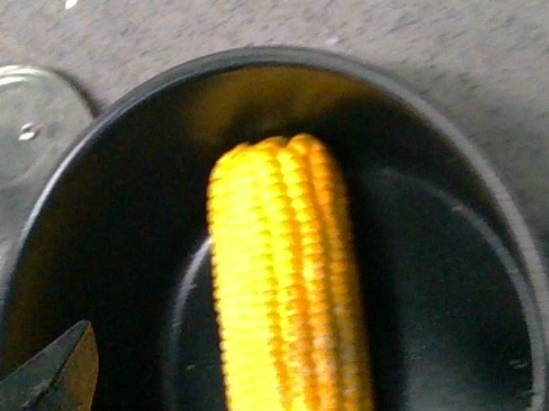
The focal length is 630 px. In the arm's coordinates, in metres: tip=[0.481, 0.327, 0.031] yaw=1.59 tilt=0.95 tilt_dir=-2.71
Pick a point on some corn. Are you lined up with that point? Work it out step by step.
Corn: at (280, 228)
Spot straight below the gripper: (492, 372)
Error right in the image ≈ -0.053 m
Error up in the image ≈ 0.043 m
Image right, in the arm's axes = (cos(yaw), sin(yaw)) = (cos(1.59), sin(1.59)) = (-0.019, 1.000)
Image up, in the arm's axes = (-sin(yaw), cos(yaw)) = (-1.000, -0.019)
Move = error right · image right + error up · image up = -0.053 · (-0.019, 1.000) + 0.043 · (-1.000, -0.019) = (-0.042, -0.054) m
Target = tip + move = (0.481, 0.327) + (-0.042, -0.054) = (0.439, 0.273) m
Length of the move = √((-0.042)² + (-0.054)²) = 0.068 m
Lined up (within 0.02 m)? 0.068 ≥ 0.02, so no
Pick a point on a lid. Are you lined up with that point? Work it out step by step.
Lid: at (7, 127)
Spot straight below the gripper: (492, 372)
Error right in the image ≈ -0.245 m
Error up in the image ≈ 0.133 m
Image right, in the arm's axes = (cos(yaw), sin(yaw)) = (cos(1.59), sin(1.59)) = (-0.019, 1.000)
Image up, in the arm's axes = (-sin(yaw), cos(yaw)) = (-1.000, -0.019)
Move = error right · image right + error up · image up = -0.245 · (-0.019, 1.000) + 0.133 · (-1.000, -0.019) = (-0.128, -0.248) m
Target = tip + move = (0.481, 0.327) + (-0.128, -0.248) = (0.353, 0.079) m
Length of the move = √((-0.128)² + (-0.248)²) = 0.279 m
Lined up (within 0.02 m)? 0.279 ≥ 0.02, so no
